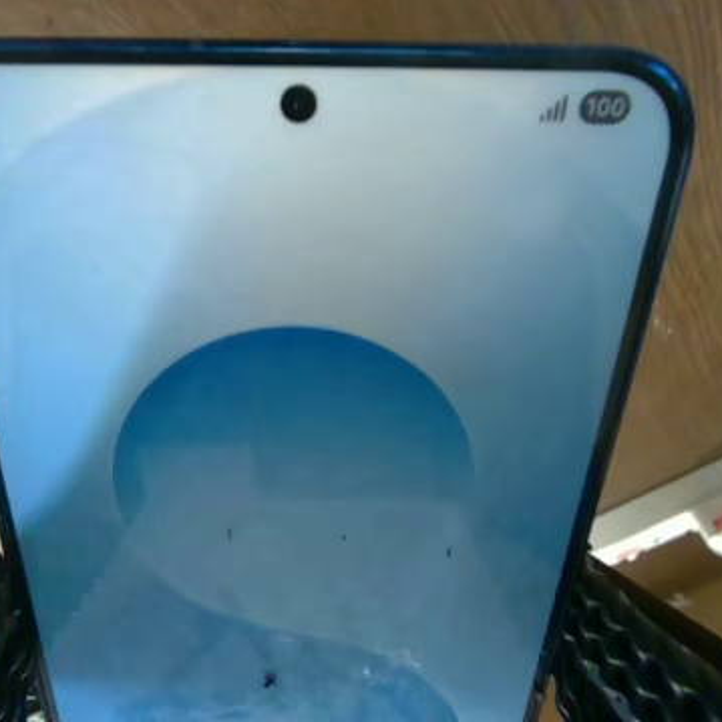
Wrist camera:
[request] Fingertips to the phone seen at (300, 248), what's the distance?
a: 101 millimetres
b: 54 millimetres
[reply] b
